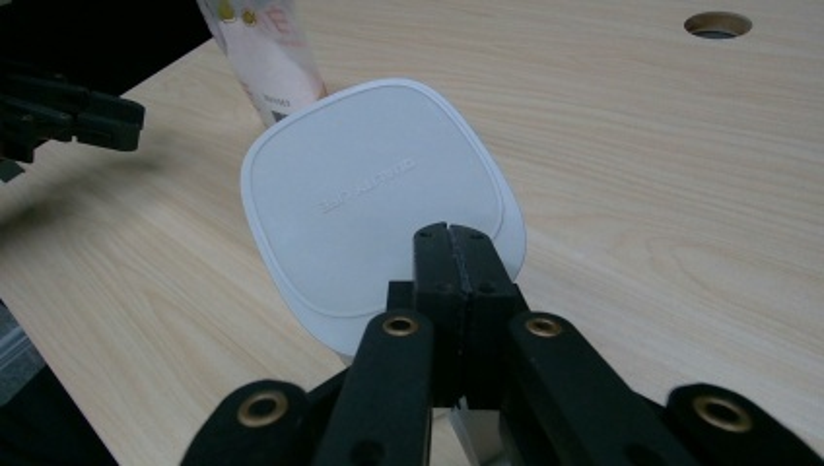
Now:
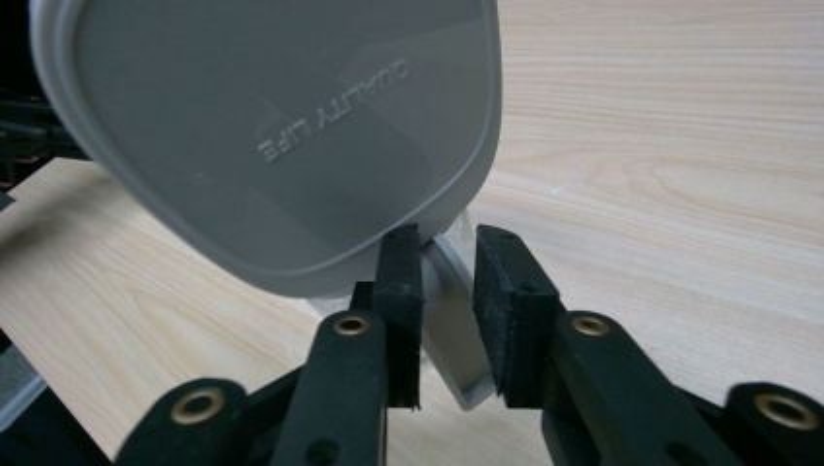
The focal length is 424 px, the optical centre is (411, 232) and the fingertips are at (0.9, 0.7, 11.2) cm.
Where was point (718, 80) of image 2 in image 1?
[743, 164]
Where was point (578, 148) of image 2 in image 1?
[603, 214]
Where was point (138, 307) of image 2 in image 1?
[154, 312]
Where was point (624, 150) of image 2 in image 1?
[648, 224]
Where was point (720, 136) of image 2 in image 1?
[740, 225]
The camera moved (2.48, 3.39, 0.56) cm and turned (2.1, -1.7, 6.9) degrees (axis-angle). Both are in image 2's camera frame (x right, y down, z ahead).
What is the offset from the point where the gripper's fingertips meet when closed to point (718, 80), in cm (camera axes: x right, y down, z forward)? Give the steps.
In image 1: (743, 164)
Lens distortion: small
With the camera's turn undone = (743, 164) rotated by (-2.1, 1.7, -6.9) degrees = (751, 138)
Disparity in y = 138 − 80 = 58 px
Pixels from centre = 138 − 232 = -94 px
Depth = (focal length × move down − pixels from centre × move ahead) ÷ disparity = (424 × 3.39 − (-94) × 0.56) ÷ 58 = (1437.36 − (-52.64)) ÷ 58 = 1490 ÷ 58 = 25.7 cm
Right of the camera ≈ 18.8 cm
Down from the camera ≈ -9.3 cm
Offset = (right, down, depth) − fingertips = (18.8, -9.3, 25.7) − (0.9, 0.7, 11.2) = (17.9, -10.0, 14.5) cm
Is that point where the fingertips would close? no
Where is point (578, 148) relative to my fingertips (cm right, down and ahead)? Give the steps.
In image 1: (603, 214)
Lens distortion: small
With the camera's turn undone = (603, 214) rotated by (-2.1, 1.7, -6.9) degrees = (615, 205)
Disparity in y = 205 − 148 = 57 px
Pixels from centre = 205 − 232 = -27 px
Depth = (focal length × move down − pixels from centre × move ahead) ÷ disparity = (424 × 3.39 − (-27) × 0.56) ÷ 57 = (1437.36 − (-15.12)) ÷ 57 = 1452.48 ÷ 57 = 25.5 cm
Right of the camera = (x − centre x) × depth ÷ focal length = (578 − 411) × 25.5 ÷ 424 = 10.0 cm
Down from the camera = (y − centre y) × depth ÷ focal length = (148 − 232) × 25.5 ÷ 424 = -5.1 cm
Offset = (right, down, depth) − fingertips = (10.0, -5.1, 25.5) − (0.9, 0.7, 11.2) = (9.1, -5.8, 14.3) cm
Is that point where the fingertips would close? no
